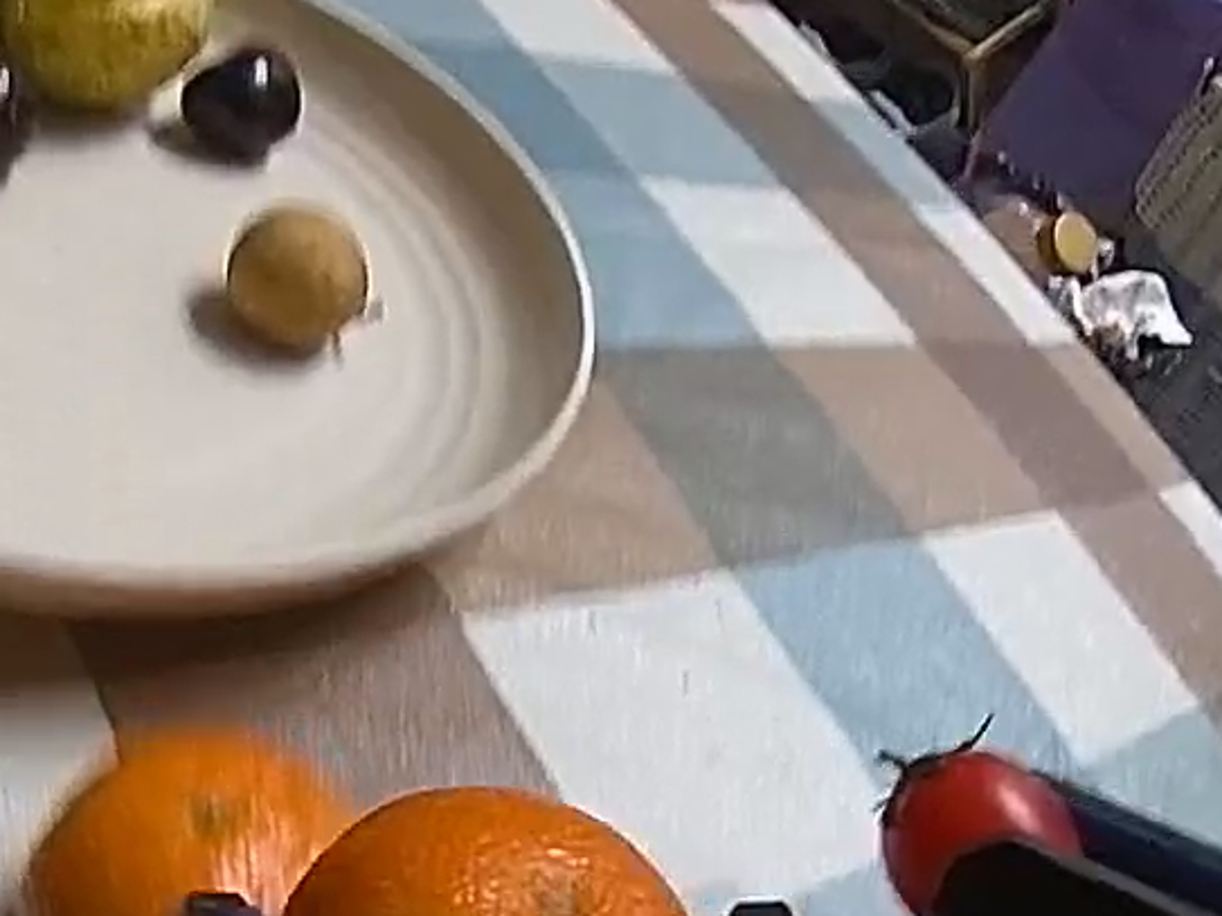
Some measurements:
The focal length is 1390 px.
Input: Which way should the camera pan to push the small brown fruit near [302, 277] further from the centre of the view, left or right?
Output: right
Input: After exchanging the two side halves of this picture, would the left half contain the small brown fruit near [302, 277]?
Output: no
